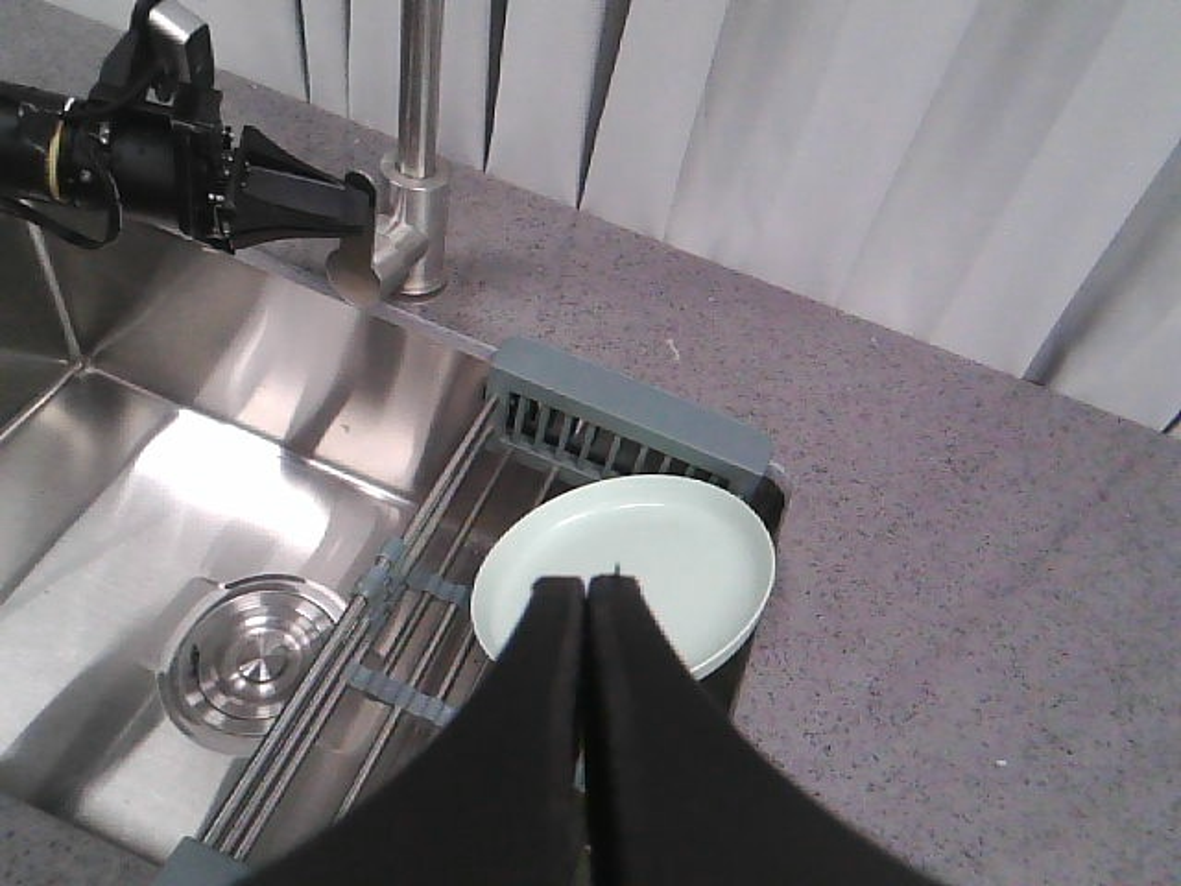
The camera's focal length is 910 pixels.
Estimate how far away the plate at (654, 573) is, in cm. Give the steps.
Physical size ≈ 17.9 cm
Opposite edges: (486, 557), (769, 585)
Size in pixels = √((769 − 486)² + (585 − 557)²) = 284 px
Depth = focal length × physical size / size in pixels = 910 × 17.9 / 284 = 57.4 cm
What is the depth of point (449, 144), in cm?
72.6
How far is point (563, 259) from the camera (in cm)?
68.0
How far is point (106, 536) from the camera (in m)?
0.691
